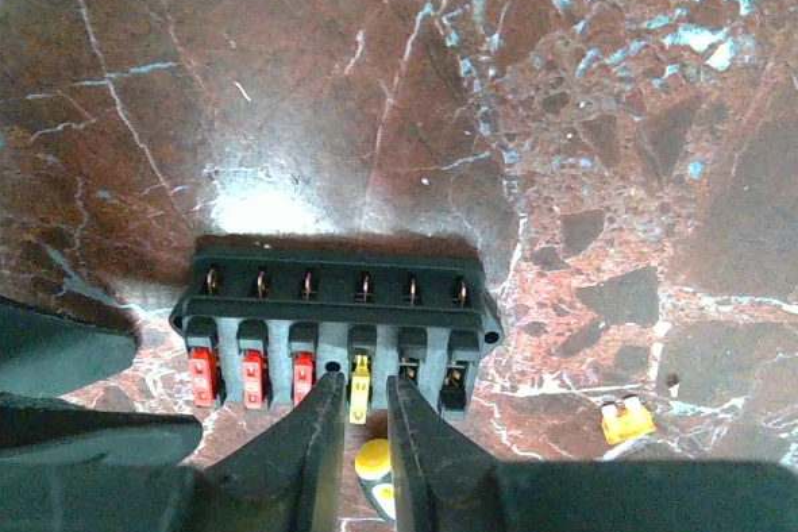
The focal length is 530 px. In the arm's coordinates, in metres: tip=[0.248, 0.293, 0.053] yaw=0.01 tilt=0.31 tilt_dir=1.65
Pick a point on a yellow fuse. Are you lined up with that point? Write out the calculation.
Yellow fuse: at (361, 378)
Where the gripper would land: (351, 362)
Error right in the image ≈ 0.003 m
Error up in the image ≈ -0.004 m
Image right, in the arm's axes = (cos(yaw), sin(yaw)) = (cos(0.01), sin(0.01)) = (1.000, 0.010)
Image up, in the arm's axes = (-sin(yaw), cos(yaw)) = (-0.010, 1.000)
Move = error right * image right + error up * image up = 0.003 * (1.000, 0.010) + (-0.004) * (-0.010, 1.000) = (0.003, -0.004) m
Goal = tip + move = (0.248, 0.293) + (0.003, -0.004) = (0.251, 0.289) m
Distance to move = sqrt(0.003^2 + (-0.004)^2) = 0.005 m
Lined up (within 0.02 m)? 0.005 < 0.02, so yes
